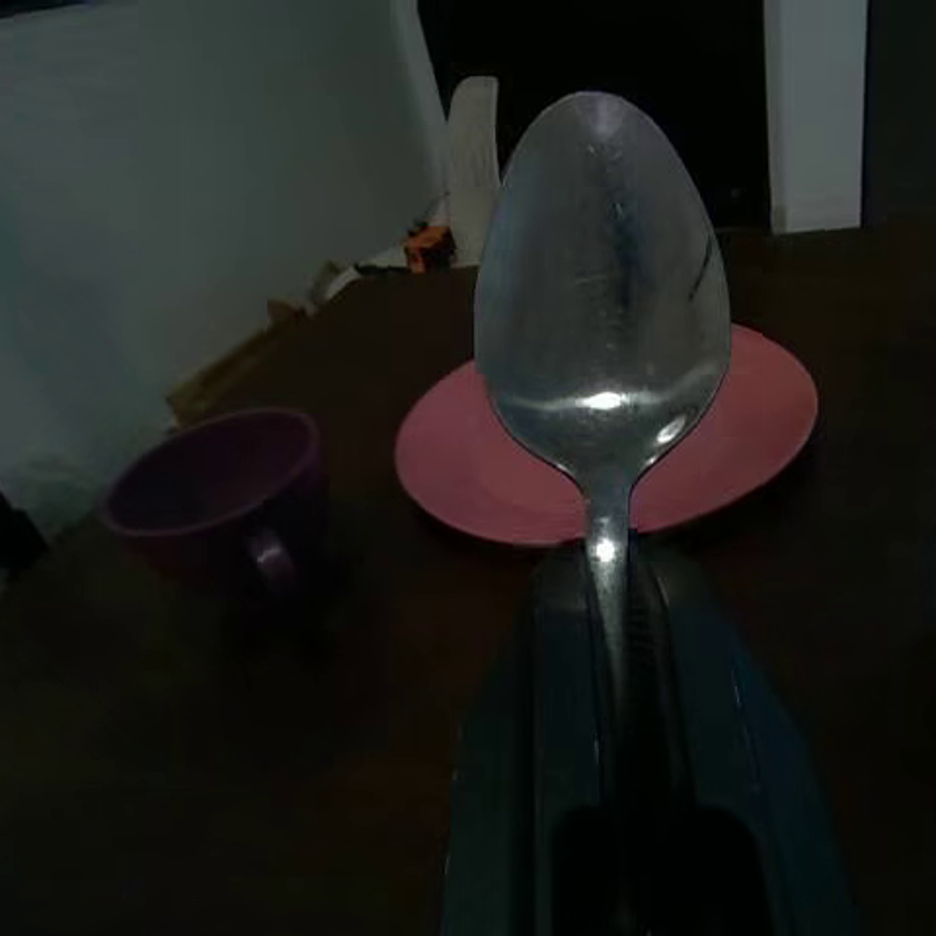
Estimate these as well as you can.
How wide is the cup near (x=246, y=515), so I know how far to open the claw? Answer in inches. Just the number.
3.7
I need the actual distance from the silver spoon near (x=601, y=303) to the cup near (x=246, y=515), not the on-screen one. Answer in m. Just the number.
0.204
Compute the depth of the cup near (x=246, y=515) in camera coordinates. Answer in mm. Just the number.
292
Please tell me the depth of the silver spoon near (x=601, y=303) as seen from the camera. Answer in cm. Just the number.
13.0
